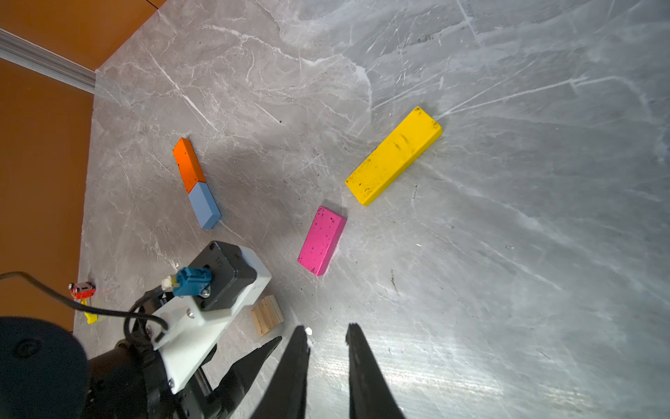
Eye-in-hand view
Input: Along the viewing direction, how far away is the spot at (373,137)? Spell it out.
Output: two hundred thirty-six millimetres
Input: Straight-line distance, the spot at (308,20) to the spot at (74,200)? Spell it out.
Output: seven hundred three millimetres
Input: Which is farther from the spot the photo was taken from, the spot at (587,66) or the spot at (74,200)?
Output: the spot at (74,200)
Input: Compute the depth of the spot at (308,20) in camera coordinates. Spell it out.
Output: two hundred ninety-four millimetres
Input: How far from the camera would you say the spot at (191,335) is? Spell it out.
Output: one hundred sixty-three millimetres
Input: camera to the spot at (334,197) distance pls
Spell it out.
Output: two hundred fifty millimetres
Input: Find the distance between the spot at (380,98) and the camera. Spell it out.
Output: two hundred thirty-seven millimetres
